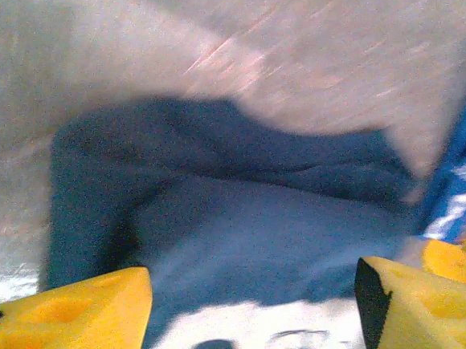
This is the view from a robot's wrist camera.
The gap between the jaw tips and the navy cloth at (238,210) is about six centimetres.
